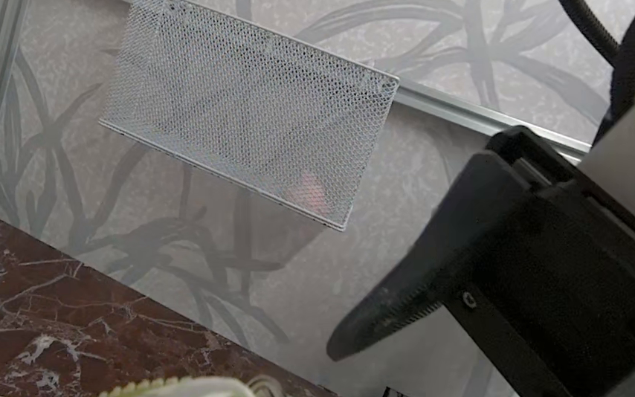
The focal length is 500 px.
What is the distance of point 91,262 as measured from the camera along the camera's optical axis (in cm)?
78.0

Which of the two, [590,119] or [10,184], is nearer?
[590,119]

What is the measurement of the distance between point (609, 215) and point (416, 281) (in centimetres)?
6.8

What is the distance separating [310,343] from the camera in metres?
0.749

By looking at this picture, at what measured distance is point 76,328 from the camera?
560 millimetres

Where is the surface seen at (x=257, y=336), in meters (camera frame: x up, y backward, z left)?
(-0.188, -0.759, 0.094)

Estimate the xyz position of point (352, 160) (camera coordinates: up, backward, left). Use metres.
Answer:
(0.046, -0.637, -0.040)

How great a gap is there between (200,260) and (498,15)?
519 mm

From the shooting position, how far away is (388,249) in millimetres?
712

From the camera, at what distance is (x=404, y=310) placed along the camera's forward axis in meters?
0.170

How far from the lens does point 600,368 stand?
0.598 ft

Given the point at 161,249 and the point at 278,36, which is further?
the point at 161,249

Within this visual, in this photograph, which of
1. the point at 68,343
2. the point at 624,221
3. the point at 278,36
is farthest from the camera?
the point at 278,36

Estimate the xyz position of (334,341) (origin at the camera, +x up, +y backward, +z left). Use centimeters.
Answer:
(-3.8, -15.1, -0.4)

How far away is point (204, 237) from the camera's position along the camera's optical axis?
748 millimetres

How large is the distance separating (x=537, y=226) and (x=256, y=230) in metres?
0.585

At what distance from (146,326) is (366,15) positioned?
47.5 cm

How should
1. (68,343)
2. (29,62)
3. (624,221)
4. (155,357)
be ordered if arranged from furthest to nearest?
(29,62) → (155,357) → (68,343) → (624,221)

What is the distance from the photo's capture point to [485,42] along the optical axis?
0.653 meters

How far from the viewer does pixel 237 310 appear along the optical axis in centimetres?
75.7

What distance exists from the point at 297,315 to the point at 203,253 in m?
0.162

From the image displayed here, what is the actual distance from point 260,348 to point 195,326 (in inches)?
5.07

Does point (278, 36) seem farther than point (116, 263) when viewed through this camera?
No
